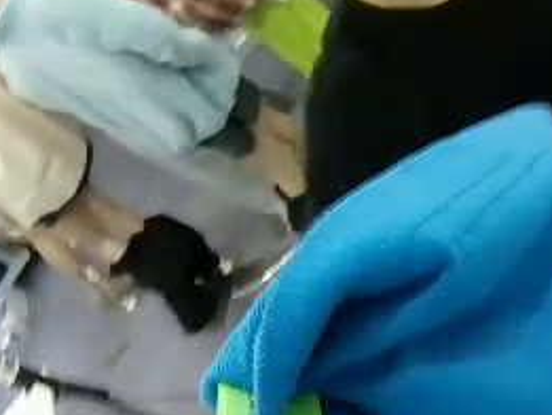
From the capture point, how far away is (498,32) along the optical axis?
2.768ft

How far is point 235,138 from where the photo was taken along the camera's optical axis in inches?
84.05

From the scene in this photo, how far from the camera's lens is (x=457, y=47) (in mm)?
848

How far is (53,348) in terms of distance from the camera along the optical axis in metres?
4.245

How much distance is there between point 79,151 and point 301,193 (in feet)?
3.266

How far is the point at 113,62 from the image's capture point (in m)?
1.832

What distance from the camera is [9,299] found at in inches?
190.39

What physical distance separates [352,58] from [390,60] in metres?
0.045

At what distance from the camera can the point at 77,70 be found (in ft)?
6.103

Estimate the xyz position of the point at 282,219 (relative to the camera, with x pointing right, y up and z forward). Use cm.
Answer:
(2.6, -4.7, 312.6)

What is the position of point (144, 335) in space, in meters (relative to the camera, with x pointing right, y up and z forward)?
(-0.621, -0.603, 3.558)

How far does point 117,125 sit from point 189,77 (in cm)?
25.7

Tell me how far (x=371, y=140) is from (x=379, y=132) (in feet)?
0.046

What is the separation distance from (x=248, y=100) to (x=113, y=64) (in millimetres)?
435

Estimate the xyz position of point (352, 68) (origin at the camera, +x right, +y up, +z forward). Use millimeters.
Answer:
(88, 160, 874)

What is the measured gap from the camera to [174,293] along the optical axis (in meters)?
3.117

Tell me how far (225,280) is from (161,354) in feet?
1.575

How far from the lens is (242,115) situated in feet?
6.917
